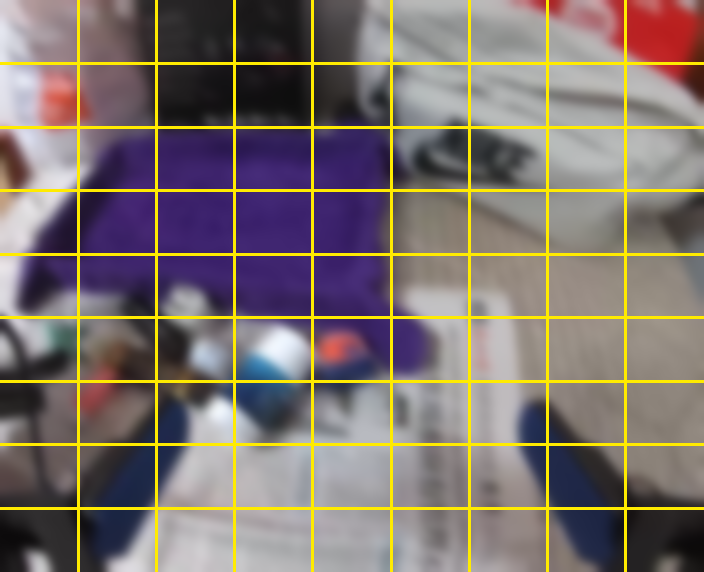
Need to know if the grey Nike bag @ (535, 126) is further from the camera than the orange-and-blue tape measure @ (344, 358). yes
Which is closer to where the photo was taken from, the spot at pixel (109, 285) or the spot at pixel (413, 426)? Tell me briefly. It looks like the spot at pixel (413, 426) is nearer.
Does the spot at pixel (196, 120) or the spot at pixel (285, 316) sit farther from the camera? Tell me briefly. The spot at pixel (196, 120) is farther.
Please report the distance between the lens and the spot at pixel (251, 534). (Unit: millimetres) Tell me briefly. That's 181 mm.
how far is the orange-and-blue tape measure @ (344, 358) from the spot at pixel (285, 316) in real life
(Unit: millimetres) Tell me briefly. approx 58 mm
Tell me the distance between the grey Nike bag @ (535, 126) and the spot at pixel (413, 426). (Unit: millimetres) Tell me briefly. About 259 mm.
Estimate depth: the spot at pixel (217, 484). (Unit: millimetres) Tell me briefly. It's about 203 mm away.
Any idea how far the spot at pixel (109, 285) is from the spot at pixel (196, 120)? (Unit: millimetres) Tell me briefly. My estimate is 277 mm.
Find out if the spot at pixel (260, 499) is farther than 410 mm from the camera no
